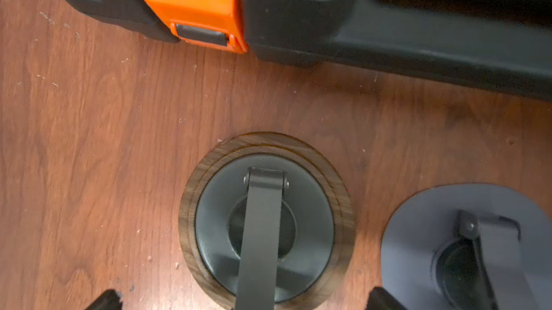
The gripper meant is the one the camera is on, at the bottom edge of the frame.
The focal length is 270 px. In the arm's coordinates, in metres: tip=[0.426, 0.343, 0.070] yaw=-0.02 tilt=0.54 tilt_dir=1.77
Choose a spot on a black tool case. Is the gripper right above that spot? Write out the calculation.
Black tool case: at (496, 25)
Going straight down, the gripper lands at: (248, 298)
Error right in the image ~ 0.084 m
Error up in the image ~ 0.090 m
Image right, in the arm's axes = (cos(yaw), sin(yaw)) = (cos(-0.02), sin(-0.02)) = (1.000, -0.020)
Image up, in the arm's axes = (-sin(yaw), cos(yaw)) = (0.020, 1.000)
Move = error right * image right + error up * image up = 0.084 * (1.000, -0.020) + 0.090 * (0.020, 1.000) = (0.086, 0.088) m
Goal = tip + move = (0.426, 0.343) + (0.086, 0.088) = (0.512, 0.431) m
Distance to move = sqrt(0.086**2 + 0.088**2) = 0.123 m
Lined up (within 0.02 m)? 0.123 >= 0.02, so no
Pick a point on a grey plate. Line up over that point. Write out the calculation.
Grey plate: at (420, 226)
Going straight down, the gripper lands at: (248, 298)
Error right in the image ~ 0.084 m
Error up in the image ~ 0.018 m
Image right, in the arm's axes = (cos(yaw), sin(yaw)) = (cos(-0.02), sin(-0.02)) = (1.000, -0.020)
Image up, in the arm's axes = (-sin(yaw), cos(yaw)) = (0.020, 1.000)
Move = error right * image right + error up * image up = 0.084 * (1.000, -0.020) + 0.018 * (0.020, 1.000) = (0.084, 0.016) m
Goal = tip + move = (0.426, 0.343) + (0.084, 0.016) = (0.510, 0.359) m
Distance to move = sqrt(0.084**2 + 0.016**2) = 0.086 m
Lined up to begin with (within 0.02 m)? 0.086 >= 0.02, so no
